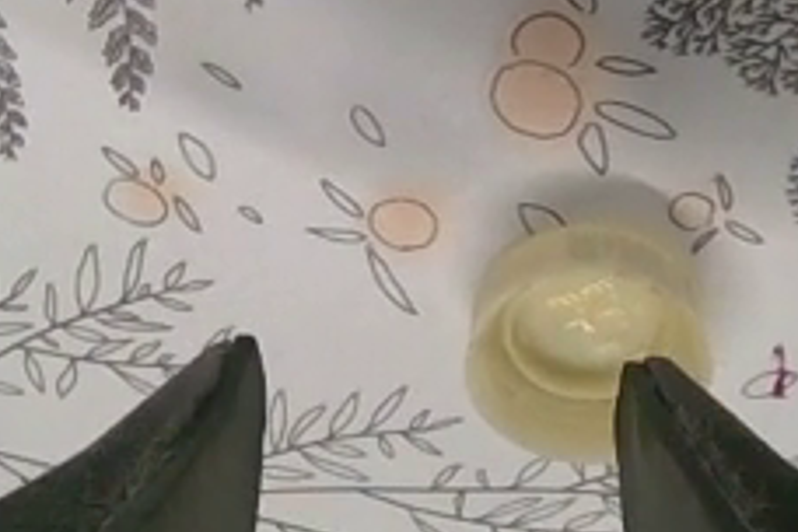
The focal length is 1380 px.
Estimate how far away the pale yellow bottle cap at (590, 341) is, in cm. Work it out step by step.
Real size ≈ 3.0 cm
Edge pixels: (470, 341), (705, 341)
Apparent size = 705 − 470 = 235 px
Distance from the camera = focal length × real size / apparent size = 1380 × 3.0 / 235 = 17.6 cm
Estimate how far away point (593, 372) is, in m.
0.179
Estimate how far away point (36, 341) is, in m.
0.188
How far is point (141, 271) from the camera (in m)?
0.181
